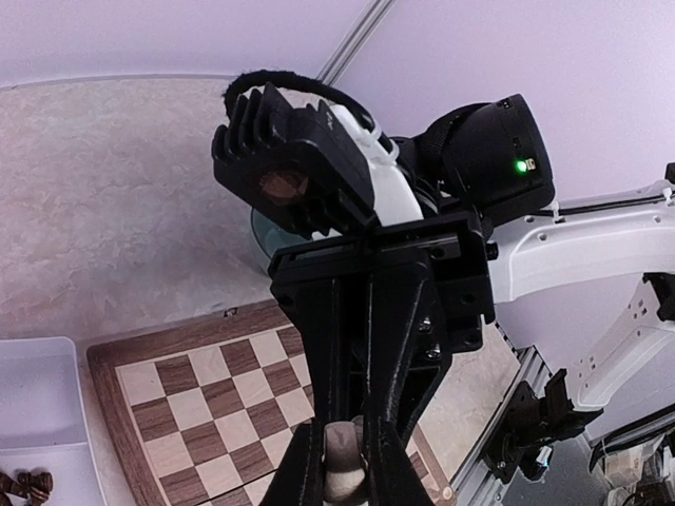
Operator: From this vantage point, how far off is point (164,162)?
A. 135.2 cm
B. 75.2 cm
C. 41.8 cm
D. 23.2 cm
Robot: C
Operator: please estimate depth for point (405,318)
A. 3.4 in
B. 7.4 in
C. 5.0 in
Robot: C
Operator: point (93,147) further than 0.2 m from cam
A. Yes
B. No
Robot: A
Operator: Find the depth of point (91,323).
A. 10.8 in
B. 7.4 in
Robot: A
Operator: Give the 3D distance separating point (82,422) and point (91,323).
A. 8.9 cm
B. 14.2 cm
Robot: A
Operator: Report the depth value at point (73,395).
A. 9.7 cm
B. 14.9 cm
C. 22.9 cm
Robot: C
